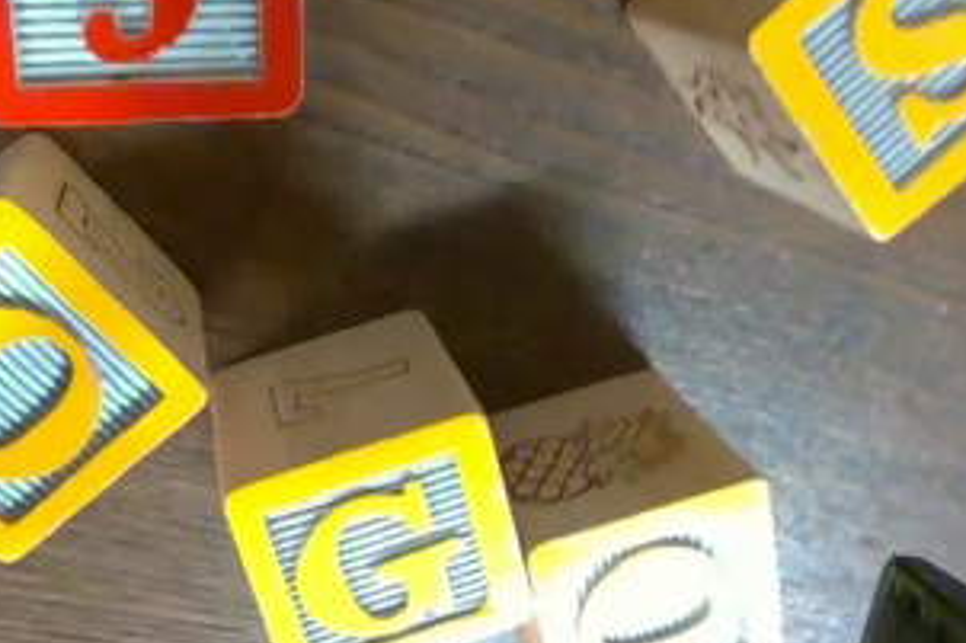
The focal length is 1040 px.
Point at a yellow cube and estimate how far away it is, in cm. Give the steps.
Location: (356, 452)
Opposite edges: (237, 541), (493, 459)
Span in pixels = √((493 − 237)² + (541 − 459)²) = 269 px
Real span ≈ 3.0 cm
Distance = focal length × real span / span in pixels = 1040 × 3.0 / 269 = 11.6 cm
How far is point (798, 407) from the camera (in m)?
0.16
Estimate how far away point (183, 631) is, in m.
0.15
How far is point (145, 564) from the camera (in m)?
0.15
